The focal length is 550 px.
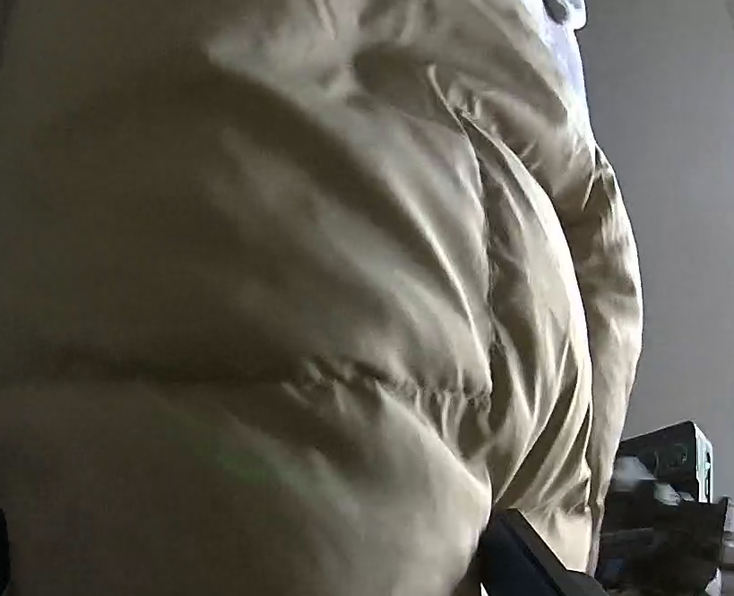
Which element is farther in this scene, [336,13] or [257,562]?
[336,13]

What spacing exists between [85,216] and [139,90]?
0.02 meters

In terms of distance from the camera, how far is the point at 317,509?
75 mm

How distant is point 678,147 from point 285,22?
121.9 centimetres

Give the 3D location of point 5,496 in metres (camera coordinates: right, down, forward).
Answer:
(-0.064, 0.035, 0.079)

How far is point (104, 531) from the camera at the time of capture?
0.235 ft

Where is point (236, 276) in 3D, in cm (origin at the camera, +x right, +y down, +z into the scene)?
(-1.8, -0.3, 7.7)

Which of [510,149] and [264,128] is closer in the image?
[264,128]

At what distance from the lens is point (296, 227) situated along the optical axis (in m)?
0.08

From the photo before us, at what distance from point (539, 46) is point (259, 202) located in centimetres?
9.9

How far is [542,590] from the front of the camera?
0.08m

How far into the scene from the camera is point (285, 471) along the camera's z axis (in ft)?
0.24

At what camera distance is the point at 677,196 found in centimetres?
105.6

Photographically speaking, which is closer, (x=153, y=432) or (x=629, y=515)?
(x=153, y=432)

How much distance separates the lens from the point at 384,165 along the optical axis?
0.09 meters

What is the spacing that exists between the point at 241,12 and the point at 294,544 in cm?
8.5

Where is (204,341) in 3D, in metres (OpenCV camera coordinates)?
(-0.023, 0.006, 0.076)

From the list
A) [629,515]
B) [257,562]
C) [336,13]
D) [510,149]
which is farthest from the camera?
[629,515]

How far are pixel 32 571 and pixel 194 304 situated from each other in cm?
5.6

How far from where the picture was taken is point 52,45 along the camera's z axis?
0.08m

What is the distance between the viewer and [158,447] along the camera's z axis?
7.2 cm

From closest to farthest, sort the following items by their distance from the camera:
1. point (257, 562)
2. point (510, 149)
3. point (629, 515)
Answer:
point (257, 562) → point (510, 149) → point (629, 515)
